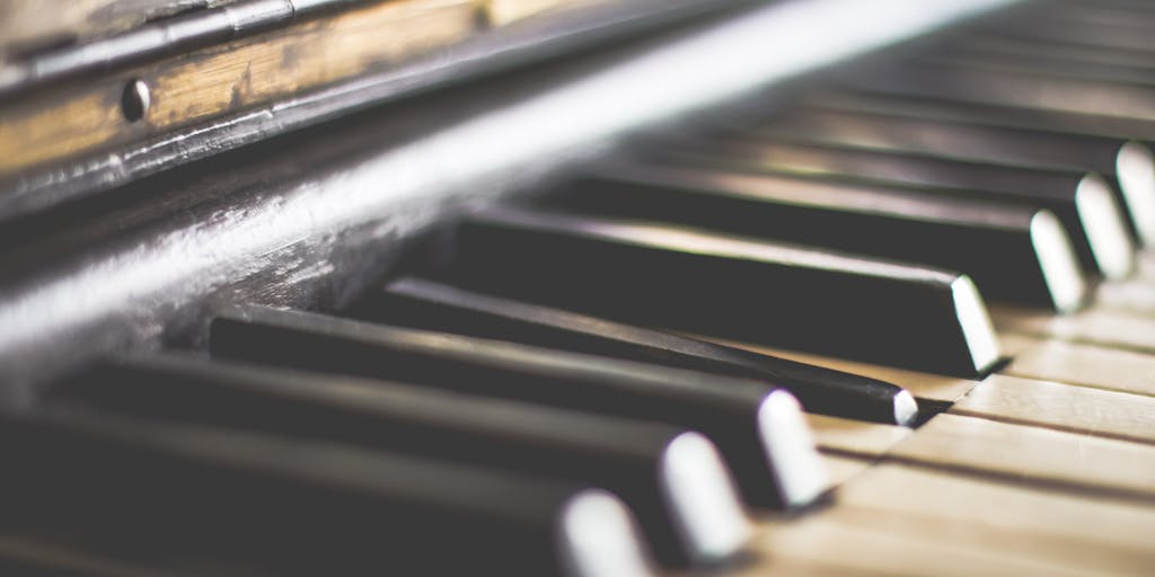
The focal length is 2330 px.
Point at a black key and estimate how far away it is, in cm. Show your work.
Position in the image: (446, 436)
Edges: (59, 384), (734, 494)
Size in pixels = sqrt((734 - 59)**2 + (494 - 384)**2) = 684 px
True size ~ 7.0 cm
Distance = focal length * true size / size in pixels = 2330 * 7.0 / 684 = 23.8 cm
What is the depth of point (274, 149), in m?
0.283
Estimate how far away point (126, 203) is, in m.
0.260
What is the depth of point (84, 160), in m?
0.252
